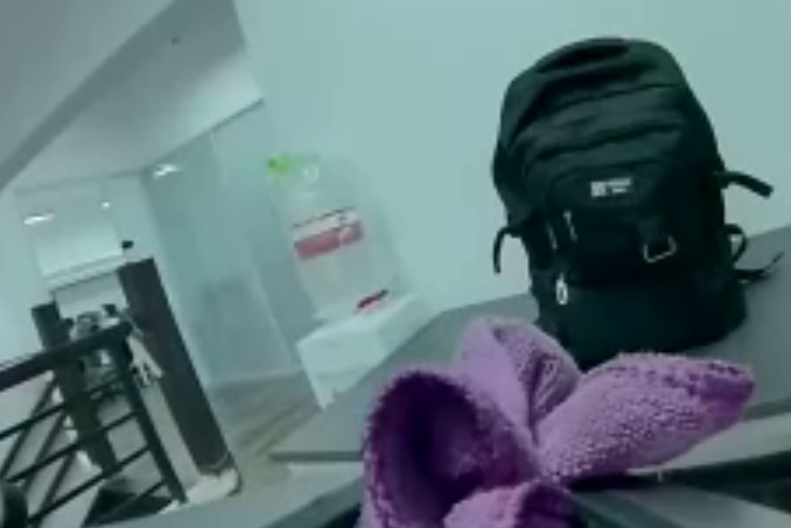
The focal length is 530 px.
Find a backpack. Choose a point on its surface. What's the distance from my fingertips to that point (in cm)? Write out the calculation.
Where the fingertips would meet: at (441, 461), depth ≈ 10.7 cm
Backpack: at (614, 183), depth ≈ 71.4 cm
Ahead = object depth - fingertip depth = 71.4 - 10.7 = 60.7 cm
Right of the fingertips ≈ 20.0 cm
Down from the fingertips ≈ -9.4 cm
Straight-line distance = √(ahead² + right² + down²) = √(60.7² + 20.0² + (-9.4)²) = 64.6 cm
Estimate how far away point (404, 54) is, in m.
1.542
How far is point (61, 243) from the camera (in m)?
4.104
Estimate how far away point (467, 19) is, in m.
1.454
